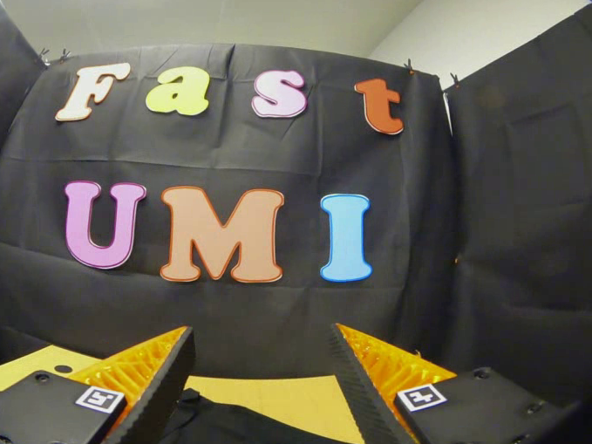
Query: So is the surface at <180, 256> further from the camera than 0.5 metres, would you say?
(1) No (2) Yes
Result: 2
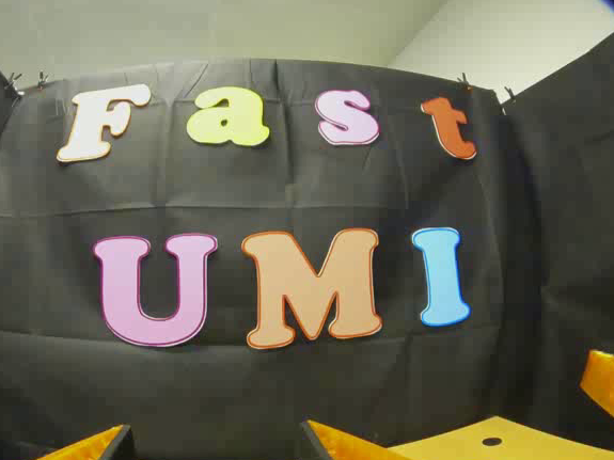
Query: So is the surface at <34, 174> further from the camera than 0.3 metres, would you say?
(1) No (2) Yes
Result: 2
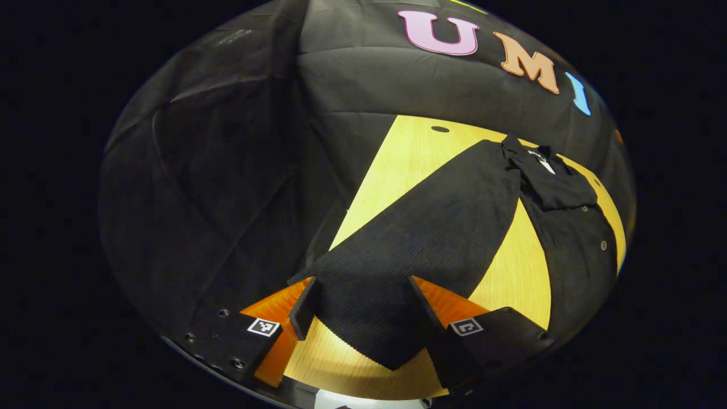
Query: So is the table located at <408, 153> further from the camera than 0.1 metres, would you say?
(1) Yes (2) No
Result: 1
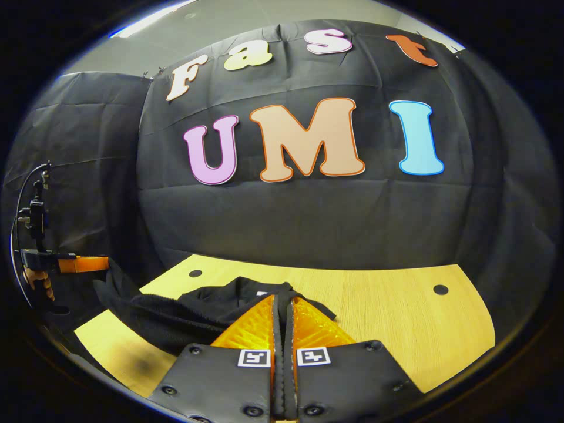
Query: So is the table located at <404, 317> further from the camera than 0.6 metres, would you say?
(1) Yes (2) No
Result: 2
